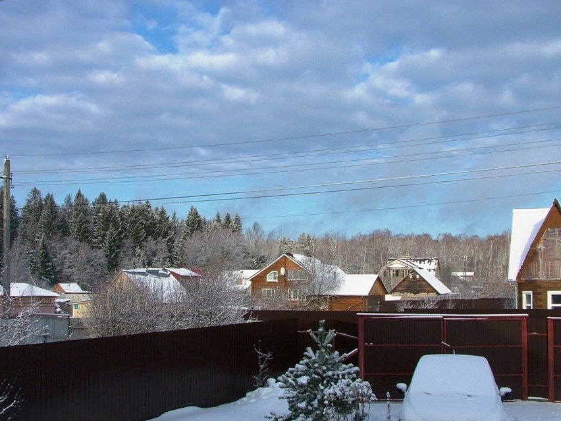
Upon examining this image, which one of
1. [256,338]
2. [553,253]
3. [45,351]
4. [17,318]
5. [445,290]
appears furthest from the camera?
[445,290]

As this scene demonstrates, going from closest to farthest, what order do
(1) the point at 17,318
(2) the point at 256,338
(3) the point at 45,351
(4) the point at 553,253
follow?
(3) the point at 45,351 < (1) the point at 17,318 < (2) the point at 256,338 < (4) the point at 553,253

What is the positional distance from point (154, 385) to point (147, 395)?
0.92ft

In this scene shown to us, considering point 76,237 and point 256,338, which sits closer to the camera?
point 256,338

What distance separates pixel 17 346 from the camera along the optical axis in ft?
28.7

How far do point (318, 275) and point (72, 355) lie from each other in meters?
46.7

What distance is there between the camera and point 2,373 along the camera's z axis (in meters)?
8.40

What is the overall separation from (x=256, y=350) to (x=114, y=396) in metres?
5.66

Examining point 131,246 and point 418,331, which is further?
point 131,246

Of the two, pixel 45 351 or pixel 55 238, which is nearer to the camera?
pixel 45 351

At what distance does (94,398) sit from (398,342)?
839cm

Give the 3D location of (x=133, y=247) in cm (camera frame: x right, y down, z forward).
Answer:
(-1846, 462, 7788)

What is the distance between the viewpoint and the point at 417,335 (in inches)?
627

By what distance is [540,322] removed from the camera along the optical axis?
15.9 m

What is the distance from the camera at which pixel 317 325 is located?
62.4 feet

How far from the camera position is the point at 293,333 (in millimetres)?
18379

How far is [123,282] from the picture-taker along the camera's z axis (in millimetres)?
22192

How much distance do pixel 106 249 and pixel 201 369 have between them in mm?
65140

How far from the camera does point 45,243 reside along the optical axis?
71716 millimetres

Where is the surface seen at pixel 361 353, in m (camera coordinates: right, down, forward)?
(2.07, 3.64, 15.88)

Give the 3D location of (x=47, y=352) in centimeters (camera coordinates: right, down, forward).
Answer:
(-349, 213, 931)

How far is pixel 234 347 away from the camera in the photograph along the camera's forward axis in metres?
14.8

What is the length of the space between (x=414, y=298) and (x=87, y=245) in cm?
4209
